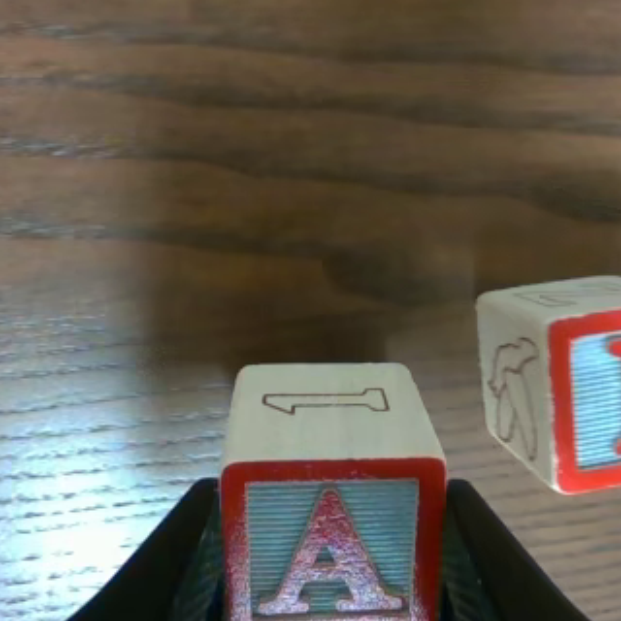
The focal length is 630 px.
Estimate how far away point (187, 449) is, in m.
0.123
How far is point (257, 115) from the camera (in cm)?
11.7
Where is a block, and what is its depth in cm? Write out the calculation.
Location: (332, 482)
Endpoints: (222, 503), (443, 500)
Span in pixels = sqrt((443 - 222)**2 + (503 - 500)**2) = 221 px
Real span ~ 2.7 cm
Depth = focal length * real span / span in pixels = 630 * 2.7 / 221 = 7.7 cm
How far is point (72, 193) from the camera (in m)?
0.115
